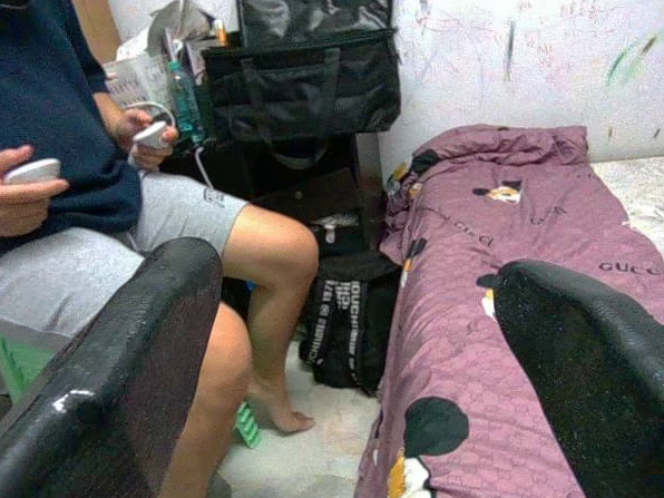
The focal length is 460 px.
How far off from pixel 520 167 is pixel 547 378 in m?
1.178

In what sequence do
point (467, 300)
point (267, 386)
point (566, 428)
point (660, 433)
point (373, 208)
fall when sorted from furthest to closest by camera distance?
point (373, 208) → point (267, 386) → point (467, 300) → point (566, 428) → point (660, 433)

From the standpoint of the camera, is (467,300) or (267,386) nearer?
(467,300)

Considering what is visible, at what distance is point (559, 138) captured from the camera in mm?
1134

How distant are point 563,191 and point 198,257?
1073 mm

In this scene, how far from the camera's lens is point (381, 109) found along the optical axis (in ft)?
3.198

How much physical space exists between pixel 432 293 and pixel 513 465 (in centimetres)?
34.4

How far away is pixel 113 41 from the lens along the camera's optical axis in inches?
49.29

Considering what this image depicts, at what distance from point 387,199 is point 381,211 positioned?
6.3cm

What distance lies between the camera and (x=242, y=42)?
121.0cm

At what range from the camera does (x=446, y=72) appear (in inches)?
47.51

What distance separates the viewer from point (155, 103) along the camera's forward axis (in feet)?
3.764

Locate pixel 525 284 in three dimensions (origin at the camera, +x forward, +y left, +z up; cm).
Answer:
(8.8, -3.8, -0.7)

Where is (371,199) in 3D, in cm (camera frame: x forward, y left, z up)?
(114.7, -9.9, 12.3)

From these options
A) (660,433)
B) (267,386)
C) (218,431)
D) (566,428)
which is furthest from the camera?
(267,386)

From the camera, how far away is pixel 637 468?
0.061m

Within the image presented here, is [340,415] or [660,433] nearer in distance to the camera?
[660,433]

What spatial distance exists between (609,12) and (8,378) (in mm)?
1488

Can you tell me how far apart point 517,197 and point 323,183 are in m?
0.443

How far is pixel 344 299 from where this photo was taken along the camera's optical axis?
3.511 feet

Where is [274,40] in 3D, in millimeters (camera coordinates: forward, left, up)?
(1195, 153, 553)

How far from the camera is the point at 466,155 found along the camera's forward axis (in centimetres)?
121.4
